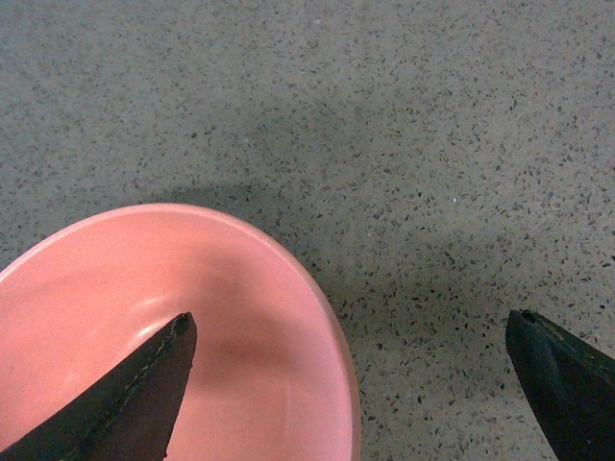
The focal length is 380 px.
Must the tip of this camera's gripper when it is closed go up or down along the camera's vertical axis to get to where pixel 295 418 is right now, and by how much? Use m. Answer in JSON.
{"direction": "down", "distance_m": 0.047}

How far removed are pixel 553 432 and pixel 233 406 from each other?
4.36 inches

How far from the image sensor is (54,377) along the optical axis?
0.141m

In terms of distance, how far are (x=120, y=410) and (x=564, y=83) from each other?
22.3cm

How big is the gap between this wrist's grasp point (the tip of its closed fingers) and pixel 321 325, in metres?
0.009

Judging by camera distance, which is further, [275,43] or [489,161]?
[275,43]

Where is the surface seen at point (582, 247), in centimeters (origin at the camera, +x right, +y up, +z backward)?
(11.4, -0.5, -15.7)

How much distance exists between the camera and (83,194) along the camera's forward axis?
197 mm

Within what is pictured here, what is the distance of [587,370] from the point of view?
7.7 centimetres

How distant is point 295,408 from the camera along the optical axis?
145 mm

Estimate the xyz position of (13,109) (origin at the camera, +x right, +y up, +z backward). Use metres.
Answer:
(-0.174, 0.074, -0.224)

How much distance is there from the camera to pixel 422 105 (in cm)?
19.0

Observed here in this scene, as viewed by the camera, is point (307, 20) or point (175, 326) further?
point (307, 20)

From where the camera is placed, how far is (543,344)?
86 mm

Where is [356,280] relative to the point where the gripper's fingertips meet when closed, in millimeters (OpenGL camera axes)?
(13, 3, -63)

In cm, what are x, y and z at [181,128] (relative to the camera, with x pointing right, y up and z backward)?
(-6.8, 5.7, -20.3)

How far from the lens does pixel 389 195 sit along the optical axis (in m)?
0.175

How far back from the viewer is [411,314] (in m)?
0.156

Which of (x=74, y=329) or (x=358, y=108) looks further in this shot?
(x=358, y=108)

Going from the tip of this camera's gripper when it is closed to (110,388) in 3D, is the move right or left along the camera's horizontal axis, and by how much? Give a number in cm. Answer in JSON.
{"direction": "left", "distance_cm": 4.5}

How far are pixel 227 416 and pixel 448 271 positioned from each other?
107 mm

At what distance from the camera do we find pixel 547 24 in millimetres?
197

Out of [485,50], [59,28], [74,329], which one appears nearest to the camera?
[74,329]

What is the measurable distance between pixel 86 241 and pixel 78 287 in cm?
2.2

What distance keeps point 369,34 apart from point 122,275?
0.576 feet

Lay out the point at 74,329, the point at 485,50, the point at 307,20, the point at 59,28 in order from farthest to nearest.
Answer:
the point at 59,28 → the point at 307,20 → the point at 485,50 → the point at 74,329

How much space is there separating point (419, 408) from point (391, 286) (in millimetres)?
48
